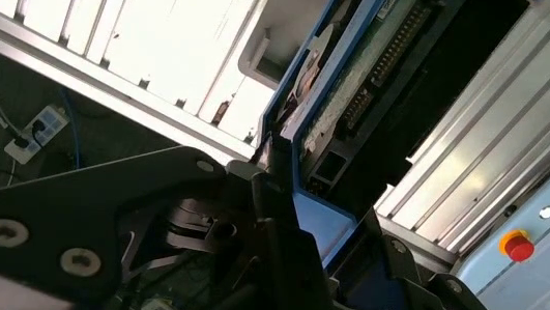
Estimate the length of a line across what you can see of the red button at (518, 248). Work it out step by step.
Real size ≈ 2.7 cm
Opposite edges: (510, 257), (527, 240)
Size in pixels = √((527 - 510)² + (257 - 240)²) = 24 px
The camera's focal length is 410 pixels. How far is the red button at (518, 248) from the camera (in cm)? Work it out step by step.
Distance = focal length · real size / size in pixels = 410 · 2.7 / 24 = 46.1 cm
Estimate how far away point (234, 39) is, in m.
0.389
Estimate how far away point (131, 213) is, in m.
0.088
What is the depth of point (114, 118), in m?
1.260
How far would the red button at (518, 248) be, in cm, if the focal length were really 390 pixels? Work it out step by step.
Distance = focal length · real size / size in pixels = 390 · 2.7 / 24 = 43.9 cm
